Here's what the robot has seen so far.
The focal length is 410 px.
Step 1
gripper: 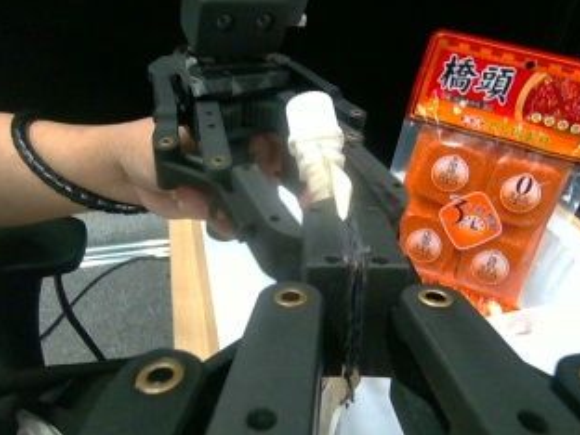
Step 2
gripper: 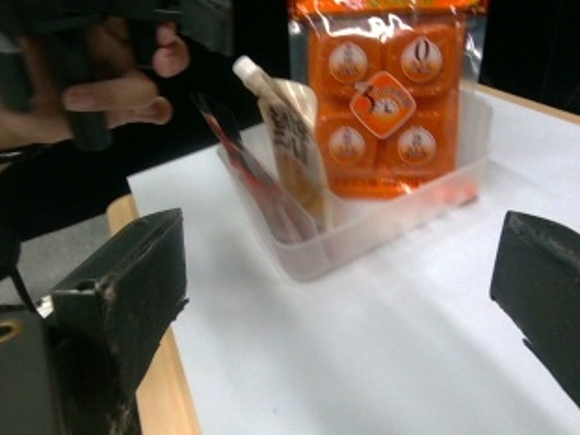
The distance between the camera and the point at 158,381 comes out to thirty-one centimetres.
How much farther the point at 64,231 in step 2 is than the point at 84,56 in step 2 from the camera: one hundred forty-eight centimetres.
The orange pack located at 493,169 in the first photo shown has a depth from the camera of thirty-nine centimetres.
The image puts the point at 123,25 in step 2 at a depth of twenty-four centimetres.
